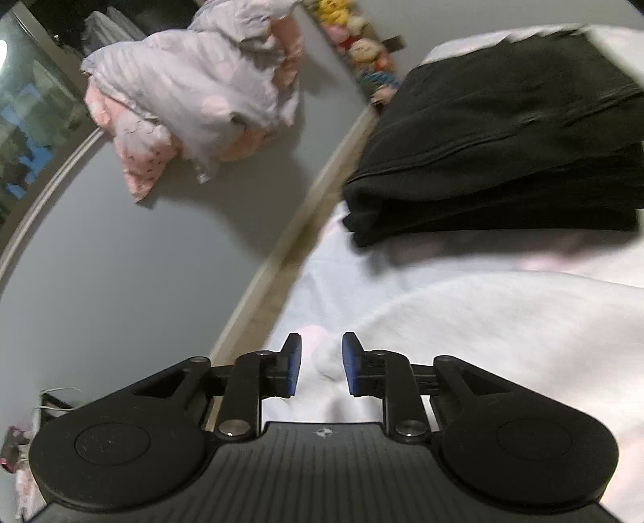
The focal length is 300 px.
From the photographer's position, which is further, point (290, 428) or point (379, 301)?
point (379, 301)

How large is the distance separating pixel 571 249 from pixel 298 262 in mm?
1098

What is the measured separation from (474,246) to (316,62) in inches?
61.07

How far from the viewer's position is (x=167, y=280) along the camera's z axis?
37.61 inches

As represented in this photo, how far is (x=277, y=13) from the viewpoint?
2.874ft

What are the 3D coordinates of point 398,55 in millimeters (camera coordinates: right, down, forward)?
(463, -1299, 1448)

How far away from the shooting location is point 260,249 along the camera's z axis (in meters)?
1.23

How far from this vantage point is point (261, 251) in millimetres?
1232

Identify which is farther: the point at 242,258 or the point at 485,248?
the point at 242,258

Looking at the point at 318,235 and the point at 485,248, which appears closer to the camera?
the point at 485,248

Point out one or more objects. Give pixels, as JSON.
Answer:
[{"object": "sleeve cuff", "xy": [327, 360]}]

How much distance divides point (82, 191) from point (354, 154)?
1256mm

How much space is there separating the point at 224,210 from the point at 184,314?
42.1 centimetres

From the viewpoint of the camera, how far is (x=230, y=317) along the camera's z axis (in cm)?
116.6

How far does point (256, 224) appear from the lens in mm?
1195

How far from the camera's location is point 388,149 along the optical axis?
23.2 centimetres

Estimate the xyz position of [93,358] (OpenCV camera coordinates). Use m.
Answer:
(-0.782, 0.310, 0.770)

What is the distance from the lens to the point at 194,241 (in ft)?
3.32
